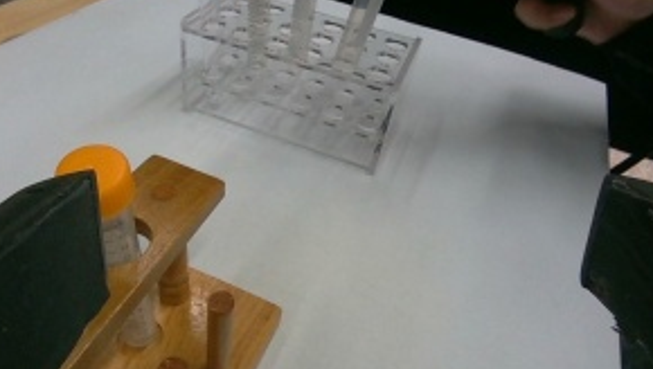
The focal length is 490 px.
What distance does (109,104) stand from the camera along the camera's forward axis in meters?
0.36

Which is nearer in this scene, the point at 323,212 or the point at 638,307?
the point at 638,307

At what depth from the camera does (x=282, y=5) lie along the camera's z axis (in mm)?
371

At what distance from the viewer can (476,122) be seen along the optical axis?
0.42m

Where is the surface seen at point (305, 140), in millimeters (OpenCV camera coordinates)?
(-16, -32, 355)

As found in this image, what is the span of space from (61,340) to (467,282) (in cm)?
25.1

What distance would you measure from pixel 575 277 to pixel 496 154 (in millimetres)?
117

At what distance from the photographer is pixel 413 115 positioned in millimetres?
412

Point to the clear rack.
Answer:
(293,88)

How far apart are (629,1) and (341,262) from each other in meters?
0.23

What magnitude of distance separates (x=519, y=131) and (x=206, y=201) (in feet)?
1.03

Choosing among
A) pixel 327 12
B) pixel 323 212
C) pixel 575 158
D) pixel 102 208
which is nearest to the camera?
pixel 102 208

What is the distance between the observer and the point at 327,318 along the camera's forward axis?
0.26 meters

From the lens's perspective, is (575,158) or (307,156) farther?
(575,158)

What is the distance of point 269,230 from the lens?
0.29m

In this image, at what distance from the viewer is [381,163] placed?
360mm

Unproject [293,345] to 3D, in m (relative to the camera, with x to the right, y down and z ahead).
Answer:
(-0.016, 0.080, 0.243)

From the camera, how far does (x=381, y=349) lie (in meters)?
0.25
